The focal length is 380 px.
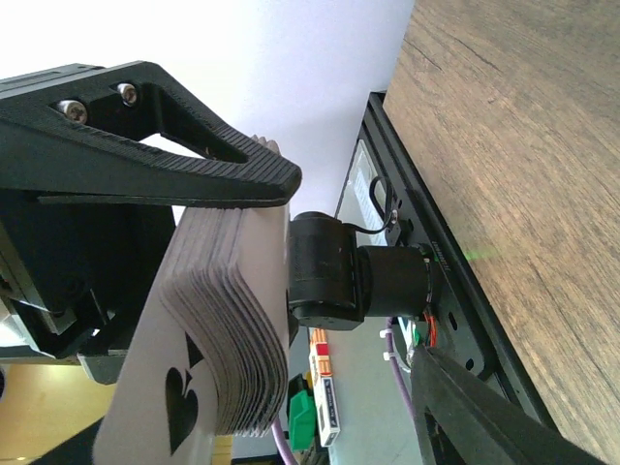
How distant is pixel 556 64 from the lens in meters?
0.216

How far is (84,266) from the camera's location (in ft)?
0.441

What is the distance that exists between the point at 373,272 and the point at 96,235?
0.215 m

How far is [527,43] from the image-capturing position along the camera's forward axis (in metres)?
0.239

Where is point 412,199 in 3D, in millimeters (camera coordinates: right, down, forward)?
(103, -33, 374)

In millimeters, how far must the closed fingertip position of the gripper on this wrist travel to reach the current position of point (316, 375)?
628

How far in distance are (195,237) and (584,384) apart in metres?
0.211

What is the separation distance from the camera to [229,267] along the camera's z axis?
0.080 meters

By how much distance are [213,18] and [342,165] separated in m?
0.284

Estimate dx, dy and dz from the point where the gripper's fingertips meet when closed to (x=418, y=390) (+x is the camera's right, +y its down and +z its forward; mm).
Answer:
(25, 3, -7)

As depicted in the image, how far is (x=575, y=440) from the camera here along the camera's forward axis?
195 mm

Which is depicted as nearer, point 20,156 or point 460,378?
point 460,378

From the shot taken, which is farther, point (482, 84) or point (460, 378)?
point (482, 84)

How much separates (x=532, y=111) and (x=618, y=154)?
0.218 ft

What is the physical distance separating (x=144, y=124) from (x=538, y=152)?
0.220 m

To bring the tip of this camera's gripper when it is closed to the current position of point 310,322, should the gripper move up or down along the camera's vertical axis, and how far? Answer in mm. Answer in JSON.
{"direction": "down", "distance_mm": 34}

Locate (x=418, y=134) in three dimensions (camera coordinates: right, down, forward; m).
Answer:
(0.113, -0.100, 0.383)

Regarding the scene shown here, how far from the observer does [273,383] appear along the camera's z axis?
0.299 feet

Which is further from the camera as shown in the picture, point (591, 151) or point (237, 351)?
point (591, 151)

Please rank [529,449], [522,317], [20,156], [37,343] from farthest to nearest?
[522,317] → [37,343] → [20,156] → [529,449]

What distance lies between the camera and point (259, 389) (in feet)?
0.301

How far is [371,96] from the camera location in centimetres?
53.0

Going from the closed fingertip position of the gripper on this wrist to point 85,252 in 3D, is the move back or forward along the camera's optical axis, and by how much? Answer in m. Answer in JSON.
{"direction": "forward", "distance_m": 0.038}

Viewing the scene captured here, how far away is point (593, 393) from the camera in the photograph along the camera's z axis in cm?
18.6

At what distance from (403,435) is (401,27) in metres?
0.475

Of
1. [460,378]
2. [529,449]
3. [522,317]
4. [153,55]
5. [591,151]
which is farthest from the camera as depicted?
[153,55]

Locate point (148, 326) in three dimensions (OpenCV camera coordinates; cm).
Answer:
(-3.0, 1.8, 7.2)
